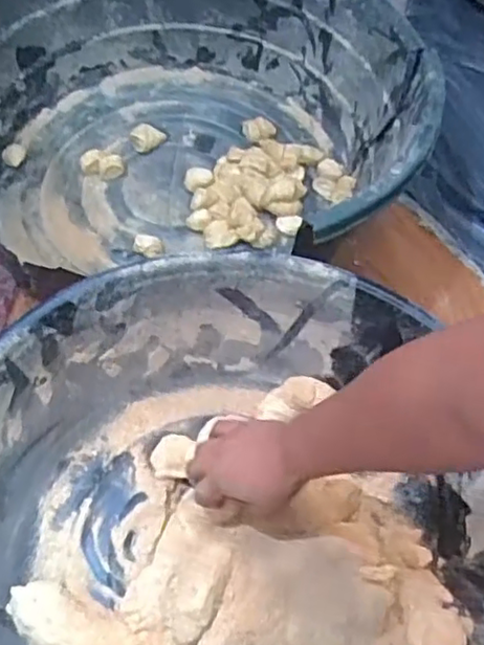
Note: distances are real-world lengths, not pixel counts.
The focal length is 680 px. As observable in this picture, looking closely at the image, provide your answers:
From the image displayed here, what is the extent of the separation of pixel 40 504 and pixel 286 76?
0.74 meters

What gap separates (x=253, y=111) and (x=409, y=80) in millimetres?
295

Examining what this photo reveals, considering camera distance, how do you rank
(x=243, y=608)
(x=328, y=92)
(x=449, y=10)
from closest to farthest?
(x=243, y=608), (x=328, y=92), (x=449, y=10)

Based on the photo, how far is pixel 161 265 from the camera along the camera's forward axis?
27.77 inches

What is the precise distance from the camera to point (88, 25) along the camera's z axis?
1034 mm

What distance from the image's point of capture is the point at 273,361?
792mm

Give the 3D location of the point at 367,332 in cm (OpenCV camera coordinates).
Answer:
(13.3, 1.0, 73.2)

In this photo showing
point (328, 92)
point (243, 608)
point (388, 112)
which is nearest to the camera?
point (243, 608)

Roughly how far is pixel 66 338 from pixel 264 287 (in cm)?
21.6

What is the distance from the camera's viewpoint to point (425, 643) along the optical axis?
0.63 meters

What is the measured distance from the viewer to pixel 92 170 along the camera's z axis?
3.238ft

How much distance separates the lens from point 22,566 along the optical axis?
2.234 ft

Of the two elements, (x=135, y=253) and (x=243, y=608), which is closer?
(x=243, y=608)

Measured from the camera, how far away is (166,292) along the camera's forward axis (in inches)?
28.66

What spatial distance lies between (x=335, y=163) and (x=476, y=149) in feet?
0.71

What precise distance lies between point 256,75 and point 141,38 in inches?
7.61

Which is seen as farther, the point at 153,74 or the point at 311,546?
the point at 153,74

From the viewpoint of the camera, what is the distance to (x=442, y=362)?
39.8 cm

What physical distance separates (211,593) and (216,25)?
83.1 centimetres

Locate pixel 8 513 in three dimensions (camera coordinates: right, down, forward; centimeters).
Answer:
(-23.4, 19.2, 68.1)

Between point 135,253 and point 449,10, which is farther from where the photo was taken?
point 449,10

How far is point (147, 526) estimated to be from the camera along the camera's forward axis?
0.71 metres

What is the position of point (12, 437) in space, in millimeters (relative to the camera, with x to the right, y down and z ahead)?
(-230, 114, 675)
